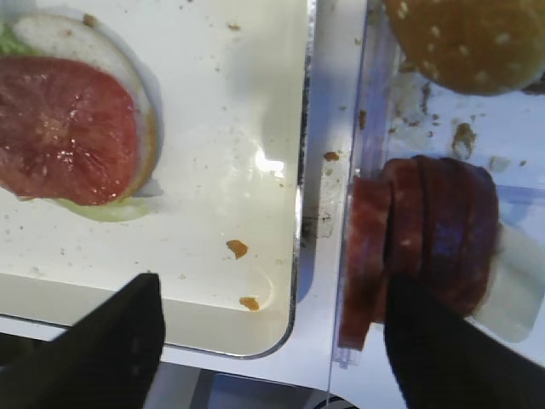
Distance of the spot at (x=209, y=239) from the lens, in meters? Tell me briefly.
The distance between the lens and the spot at (x=209, y=239) is 0.214m.
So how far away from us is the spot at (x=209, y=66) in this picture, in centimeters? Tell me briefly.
The spot at (x=209, y=66) appears at a camera distance of 18.2cm.
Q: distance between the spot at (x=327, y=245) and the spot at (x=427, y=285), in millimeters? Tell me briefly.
The segment joining the spot at (x=327, y=245) and the spot at (x=427, y=285) has a length of 72mm.
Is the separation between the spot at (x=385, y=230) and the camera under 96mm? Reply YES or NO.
NO.
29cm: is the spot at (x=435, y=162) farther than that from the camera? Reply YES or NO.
NO.
